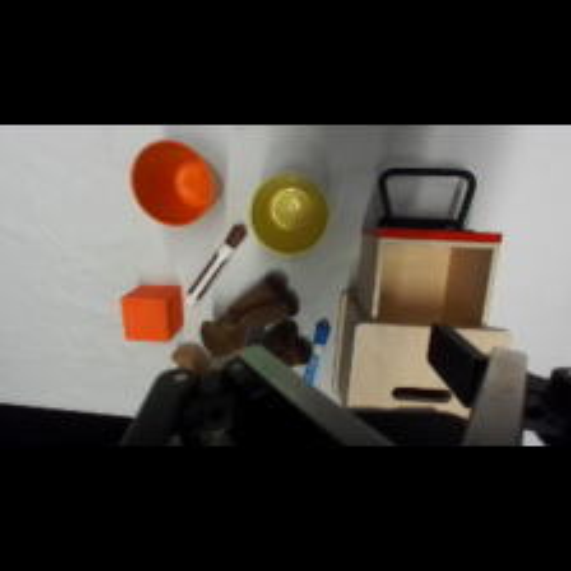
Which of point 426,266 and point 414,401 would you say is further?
point 426,266

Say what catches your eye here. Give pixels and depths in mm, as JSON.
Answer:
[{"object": "pale cabinet", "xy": [409, 363], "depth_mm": 306}, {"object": "drawer", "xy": [426, 274], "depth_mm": 387}, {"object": "yellow cup", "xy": [289, 212], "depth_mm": 377}]

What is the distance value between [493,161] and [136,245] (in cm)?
44.3

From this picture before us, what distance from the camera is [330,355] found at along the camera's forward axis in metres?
0.43

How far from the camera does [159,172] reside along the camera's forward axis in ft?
1.13

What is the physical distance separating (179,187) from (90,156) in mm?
112

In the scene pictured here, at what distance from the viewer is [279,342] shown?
0.41m

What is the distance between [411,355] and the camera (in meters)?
0.30

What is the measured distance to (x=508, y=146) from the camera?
34.7 cm

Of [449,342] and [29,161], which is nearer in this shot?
[449,342]

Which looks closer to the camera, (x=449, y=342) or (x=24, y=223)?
(x=449, y=342)

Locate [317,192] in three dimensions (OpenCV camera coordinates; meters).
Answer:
(0.034, -0.108, 0.343)

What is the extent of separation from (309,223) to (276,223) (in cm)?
4.1

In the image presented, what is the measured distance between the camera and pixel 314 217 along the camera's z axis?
36.9 centimetres

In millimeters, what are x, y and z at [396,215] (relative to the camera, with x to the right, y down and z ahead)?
(133, -90, 374)

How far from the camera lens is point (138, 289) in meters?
0.40

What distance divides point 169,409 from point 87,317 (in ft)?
1.40

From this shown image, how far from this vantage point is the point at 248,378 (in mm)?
101
